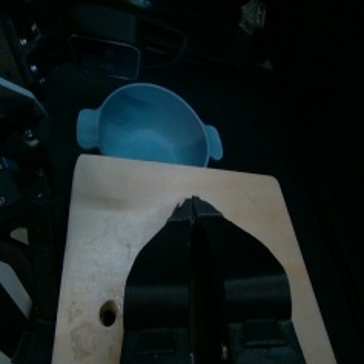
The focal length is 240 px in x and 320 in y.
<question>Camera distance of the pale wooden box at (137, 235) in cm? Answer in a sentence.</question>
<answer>It's about 15.8cm away.</answer>
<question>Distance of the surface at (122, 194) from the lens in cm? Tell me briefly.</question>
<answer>17.0cm or so.</answer>
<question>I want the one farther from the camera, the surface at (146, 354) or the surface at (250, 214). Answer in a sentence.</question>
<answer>I think the surface at (250, 214).</answer>
